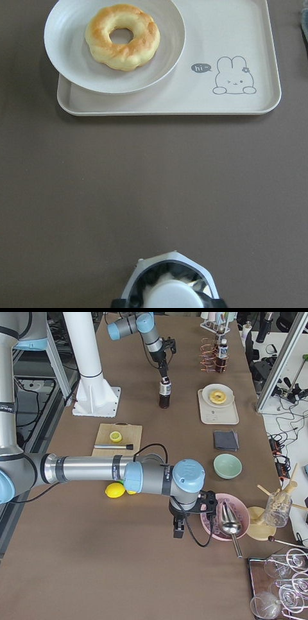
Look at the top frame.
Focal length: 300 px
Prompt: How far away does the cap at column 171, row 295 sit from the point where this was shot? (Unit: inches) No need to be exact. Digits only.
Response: 7

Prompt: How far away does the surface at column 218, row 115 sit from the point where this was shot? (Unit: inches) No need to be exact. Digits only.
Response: 16

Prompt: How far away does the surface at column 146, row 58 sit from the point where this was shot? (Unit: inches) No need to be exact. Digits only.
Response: 16

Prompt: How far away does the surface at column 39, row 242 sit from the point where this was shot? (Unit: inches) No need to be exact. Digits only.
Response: 14

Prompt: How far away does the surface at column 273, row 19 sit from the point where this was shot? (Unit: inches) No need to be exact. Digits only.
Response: 18

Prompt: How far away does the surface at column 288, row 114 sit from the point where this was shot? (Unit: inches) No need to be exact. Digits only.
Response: 16

